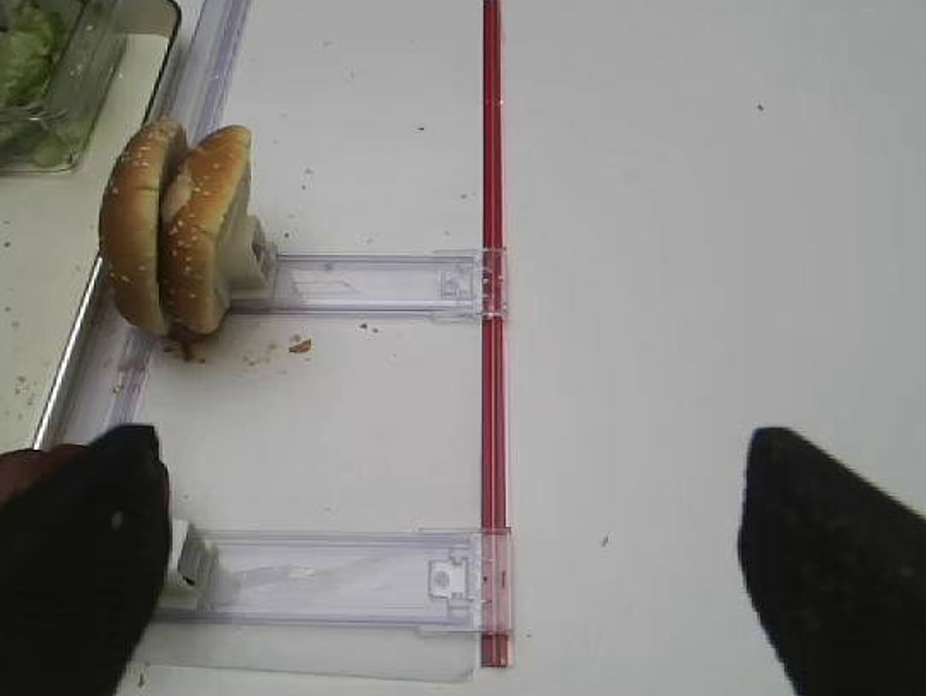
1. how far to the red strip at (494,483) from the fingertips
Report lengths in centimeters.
Roughly 23.9 cm.
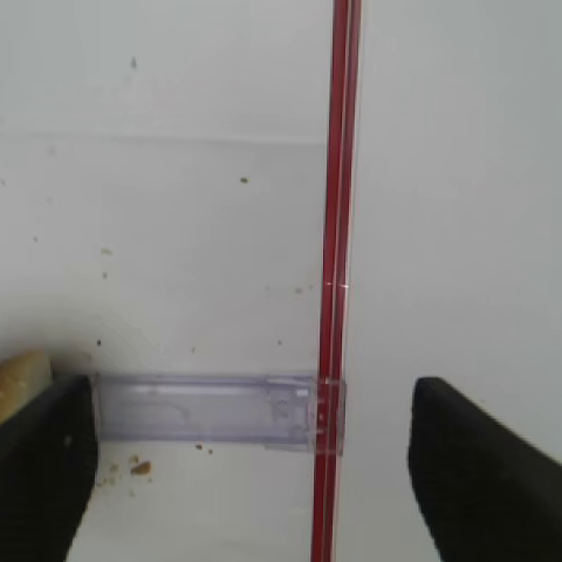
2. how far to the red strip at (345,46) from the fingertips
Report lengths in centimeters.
Roughly 16.5 cm.
